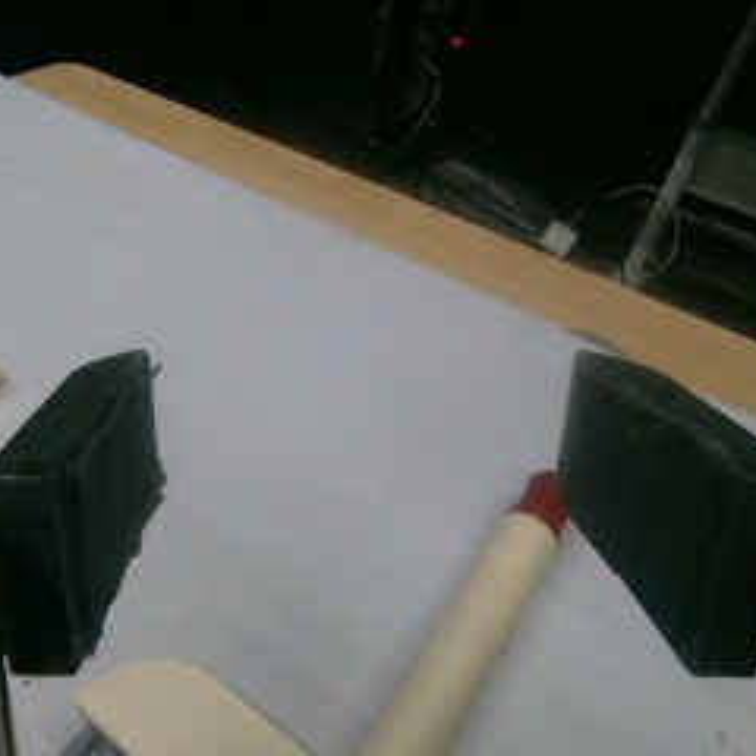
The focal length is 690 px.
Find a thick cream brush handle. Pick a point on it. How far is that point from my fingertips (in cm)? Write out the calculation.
Where the fingertips would meet: at (358, 417), depth ≈ 11.2 cm
Thick cream brush handle: at (442, 685), depth ≈ 20.8 cm
Forward = object depth - fingertip depth = 20.8 - 11.2 = 9.6 cm
Right of the fingertips ≈ 3.3 cm
Down from the fingertips ≈ 8.7 cm
Distance = sqrt(forward^2 + right^2 + down^2) = sqrt(9.6^2 + 3.3^2 + 8.7^2) = 13.4 cm
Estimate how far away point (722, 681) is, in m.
0.23
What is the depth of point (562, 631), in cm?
24.2
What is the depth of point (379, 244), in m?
0.45
